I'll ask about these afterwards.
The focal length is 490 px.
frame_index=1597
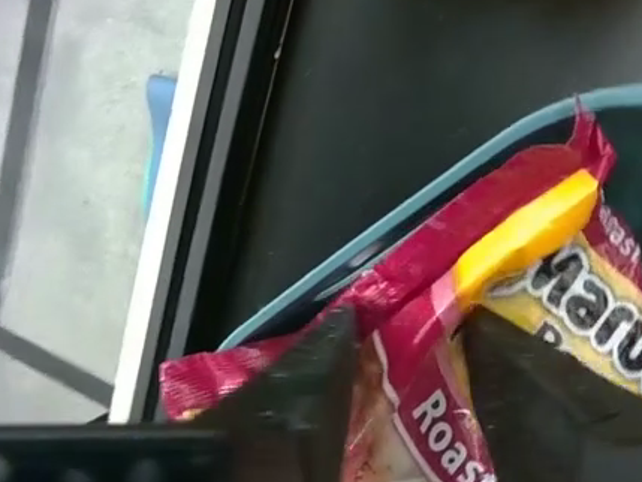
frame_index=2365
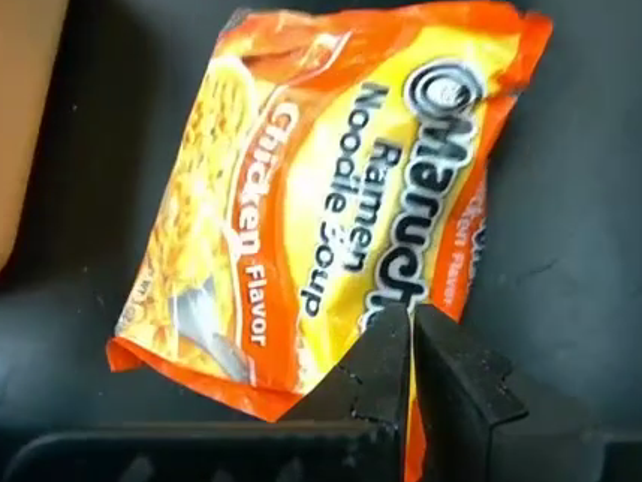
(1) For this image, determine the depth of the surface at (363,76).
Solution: 5.4 inches.
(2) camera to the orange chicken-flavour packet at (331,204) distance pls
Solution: 5.2 inches.
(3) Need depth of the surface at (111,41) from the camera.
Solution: 8.8 inches.
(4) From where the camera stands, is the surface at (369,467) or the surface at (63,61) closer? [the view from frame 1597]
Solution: The surface at (369,467).
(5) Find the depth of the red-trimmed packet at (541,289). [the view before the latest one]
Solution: 4.1 inches.
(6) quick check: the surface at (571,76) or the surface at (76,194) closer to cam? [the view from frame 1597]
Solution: The surface at (571,76).
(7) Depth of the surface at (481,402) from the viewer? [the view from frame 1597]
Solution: 3.5 inches.
